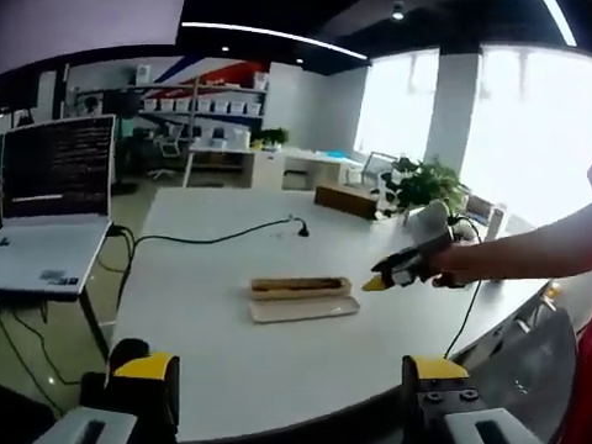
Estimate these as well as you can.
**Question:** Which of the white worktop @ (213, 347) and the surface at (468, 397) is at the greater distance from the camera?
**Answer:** white worktop @ (213, 347)

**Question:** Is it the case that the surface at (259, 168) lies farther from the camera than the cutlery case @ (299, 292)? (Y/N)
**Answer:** Y.

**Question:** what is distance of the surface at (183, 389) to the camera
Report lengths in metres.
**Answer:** 0.298

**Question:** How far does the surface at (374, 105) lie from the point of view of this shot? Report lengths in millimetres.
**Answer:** 4316

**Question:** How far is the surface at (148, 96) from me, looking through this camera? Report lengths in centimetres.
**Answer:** 390.8

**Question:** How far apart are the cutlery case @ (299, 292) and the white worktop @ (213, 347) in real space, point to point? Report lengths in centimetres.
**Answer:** 22.7

